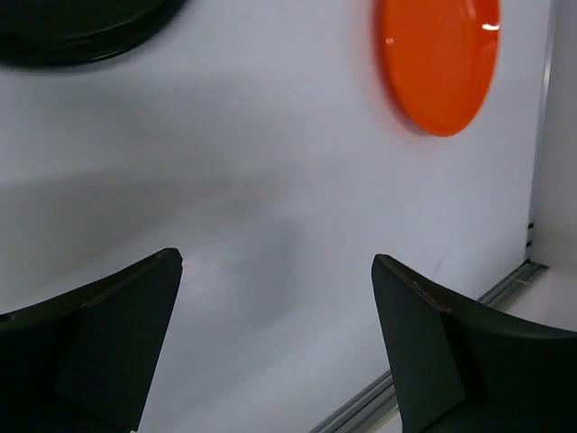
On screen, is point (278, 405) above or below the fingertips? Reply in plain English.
Point (278, 405) appears below the fingertips in the picture.
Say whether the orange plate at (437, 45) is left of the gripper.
no
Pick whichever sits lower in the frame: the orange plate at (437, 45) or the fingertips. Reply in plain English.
In the frame, the fingertips appear lower than the orange plate at (437, 45).
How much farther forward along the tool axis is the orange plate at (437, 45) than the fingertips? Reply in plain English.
The orange plate at (437, 45) is 19.8 centimetres ahead.
